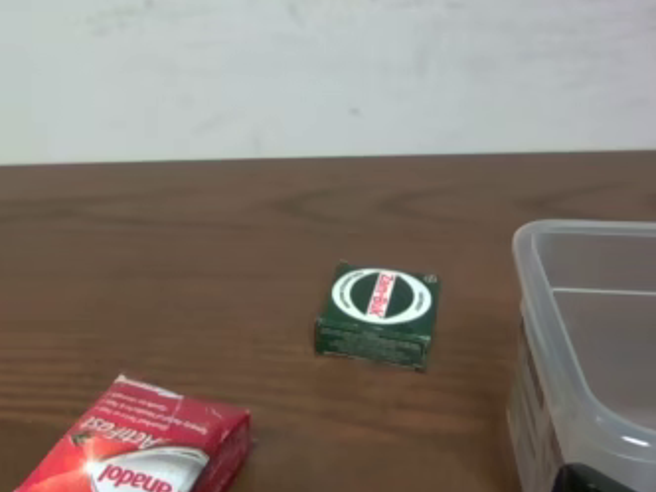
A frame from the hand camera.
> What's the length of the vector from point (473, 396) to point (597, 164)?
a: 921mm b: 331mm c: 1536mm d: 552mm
b
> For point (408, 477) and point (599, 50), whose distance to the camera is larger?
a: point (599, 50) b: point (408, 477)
a
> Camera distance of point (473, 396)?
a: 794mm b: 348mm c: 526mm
b
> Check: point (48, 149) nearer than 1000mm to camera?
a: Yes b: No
a
